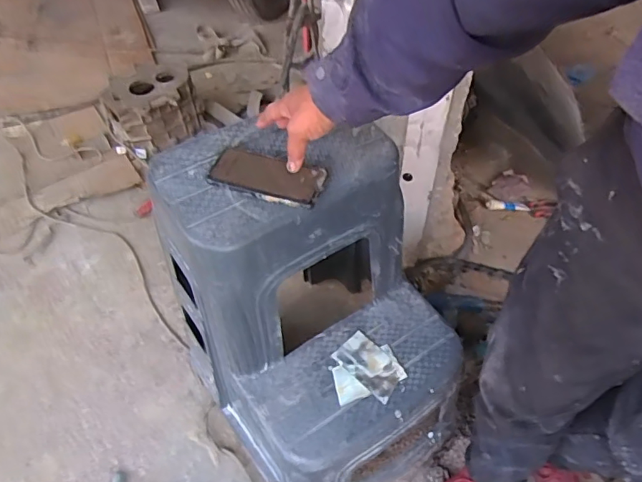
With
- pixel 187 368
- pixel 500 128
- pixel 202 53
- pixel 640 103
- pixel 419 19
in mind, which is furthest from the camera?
pixel 202 53

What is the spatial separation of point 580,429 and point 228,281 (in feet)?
2.073

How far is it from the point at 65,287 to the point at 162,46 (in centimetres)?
118.4

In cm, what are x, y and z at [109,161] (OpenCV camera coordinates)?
(-67.3, -24.7, 170.5)

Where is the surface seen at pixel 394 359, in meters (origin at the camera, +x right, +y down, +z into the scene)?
(0.137, 0.220, 0.888)

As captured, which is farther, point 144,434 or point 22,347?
point 22,347

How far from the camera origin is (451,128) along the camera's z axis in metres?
1.037

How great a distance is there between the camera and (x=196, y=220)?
0.690m

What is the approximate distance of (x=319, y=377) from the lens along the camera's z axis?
2.869ft

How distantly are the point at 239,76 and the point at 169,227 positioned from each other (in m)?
1.401

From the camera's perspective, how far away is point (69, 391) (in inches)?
47.66

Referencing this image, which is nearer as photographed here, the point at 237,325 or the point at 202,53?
the point at 237,325

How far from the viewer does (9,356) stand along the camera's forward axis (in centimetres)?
130.3

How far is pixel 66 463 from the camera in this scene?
3.682 feet

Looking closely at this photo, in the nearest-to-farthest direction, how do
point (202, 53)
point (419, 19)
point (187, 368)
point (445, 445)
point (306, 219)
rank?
1. point (419, 19)
2. point (306, 219)
3. point (445, 445)
4. point (187, 368)
5. point (202, 53)

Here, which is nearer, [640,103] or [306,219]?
[640,103]

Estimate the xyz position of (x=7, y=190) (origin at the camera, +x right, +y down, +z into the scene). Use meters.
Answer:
(-0.962, -0.145, 1.660)

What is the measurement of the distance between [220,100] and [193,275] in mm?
1284

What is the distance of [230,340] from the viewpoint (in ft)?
2.721

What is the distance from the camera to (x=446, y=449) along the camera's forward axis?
3.563ft

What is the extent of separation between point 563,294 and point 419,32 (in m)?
0.345

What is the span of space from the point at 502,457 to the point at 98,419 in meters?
0.906

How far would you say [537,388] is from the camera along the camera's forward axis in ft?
2.099
